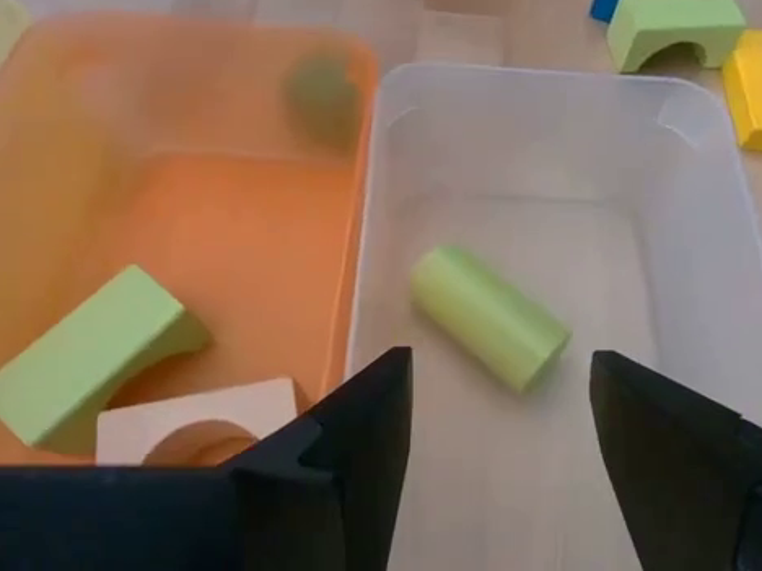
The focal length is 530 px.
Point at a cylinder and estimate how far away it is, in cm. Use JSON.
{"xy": [489, 318], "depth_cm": 19.4}
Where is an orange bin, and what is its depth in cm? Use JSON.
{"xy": [78, 83], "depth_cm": 20.4}
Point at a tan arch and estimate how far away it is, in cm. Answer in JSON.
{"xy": [192, 449], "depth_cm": 17.9}
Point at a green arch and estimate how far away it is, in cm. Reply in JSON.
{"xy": [87, 371], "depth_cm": 16.9}
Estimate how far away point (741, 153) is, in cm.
26.7
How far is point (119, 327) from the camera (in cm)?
17.6
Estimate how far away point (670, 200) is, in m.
0.223
